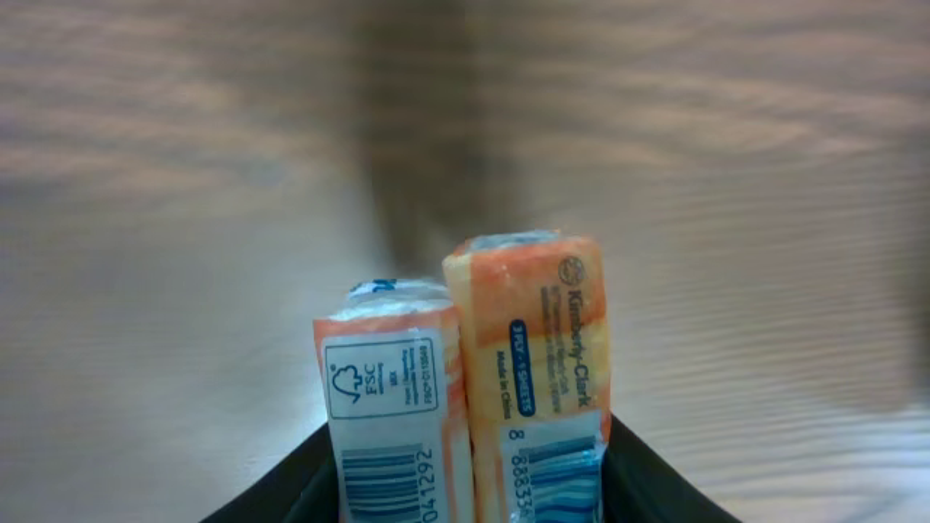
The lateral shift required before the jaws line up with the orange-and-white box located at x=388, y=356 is 0.4 inches left.
